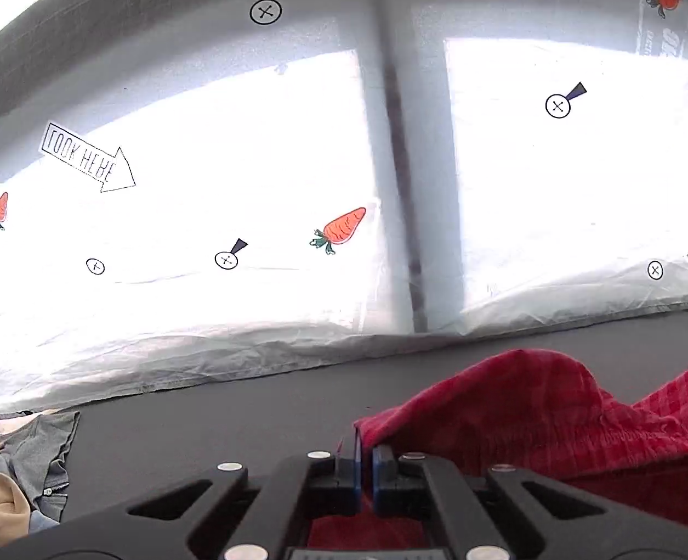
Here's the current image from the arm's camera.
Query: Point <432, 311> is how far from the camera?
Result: 48.6 centimeters.
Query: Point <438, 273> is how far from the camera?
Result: 46.3 centimeters.
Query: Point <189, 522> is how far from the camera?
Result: 6.3 centimeters.
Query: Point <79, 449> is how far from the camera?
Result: 44.8 centimeters.
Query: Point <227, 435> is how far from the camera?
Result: 43.3 centimeters.
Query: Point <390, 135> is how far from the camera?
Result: 38.9 centimeters.
